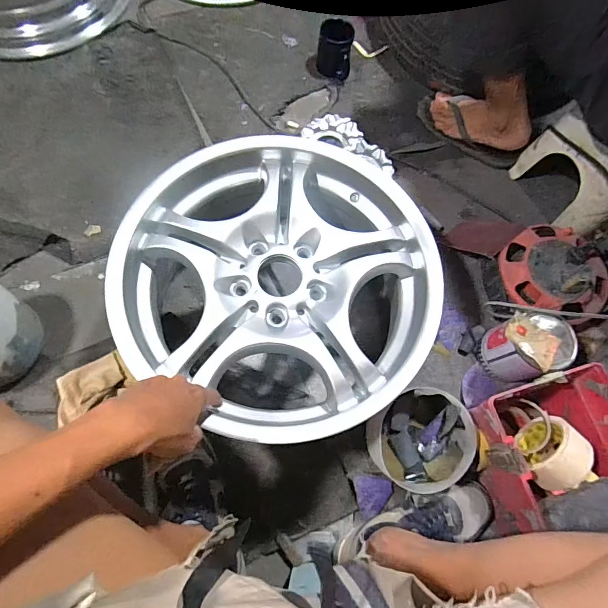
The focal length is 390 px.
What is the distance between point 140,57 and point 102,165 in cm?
29.9

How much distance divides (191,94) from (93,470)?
2.816 feet

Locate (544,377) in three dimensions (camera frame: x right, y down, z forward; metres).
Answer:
(0.355, 0.108, 0.581)

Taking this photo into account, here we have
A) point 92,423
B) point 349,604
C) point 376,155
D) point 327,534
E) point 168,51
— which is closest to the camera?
point 92,423

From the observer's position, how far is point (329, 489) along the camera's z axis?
64.5 cm

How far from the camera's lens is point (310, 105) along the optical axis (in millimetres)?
918

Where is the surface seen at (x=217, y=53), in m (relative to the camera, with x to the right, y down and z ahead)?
(-0.208, -0.601, 0.944)

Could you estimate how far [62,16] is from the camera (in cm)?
96.0

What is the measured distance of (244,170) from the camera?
2.118 feet

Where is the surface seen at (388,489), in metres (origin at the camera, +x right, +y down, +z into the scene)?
(0.140, 0.309, 0.655)

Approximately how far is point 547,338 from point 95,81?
1070 mm

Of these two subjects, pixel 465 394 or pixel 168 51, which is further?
pixel 168 51

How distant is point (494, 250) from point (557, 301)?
0.139 metres

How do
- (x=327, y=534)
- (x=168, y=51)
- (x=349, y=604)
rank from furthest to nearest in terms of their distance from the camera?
1. (x=168, y=51)
2. (x=327, y=534)
3. (x=349, y=604)

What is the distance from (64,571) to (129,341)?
0.249m

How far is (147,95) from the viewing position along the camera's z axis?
0.883 m

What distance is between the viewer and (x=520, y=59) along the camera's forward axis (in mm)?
688

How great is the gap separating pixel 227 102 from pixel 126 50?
27.7 cm

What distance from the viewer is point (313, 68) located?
37.47 inches

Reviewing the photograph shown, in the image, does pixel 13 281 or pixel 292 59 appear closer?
pixel 13 281

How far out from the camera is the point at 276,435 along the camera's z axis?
47.6 cm

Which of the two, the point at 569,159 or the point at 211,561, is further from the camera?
the point at 569,159

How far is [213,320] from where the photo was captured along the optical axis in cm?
53.4
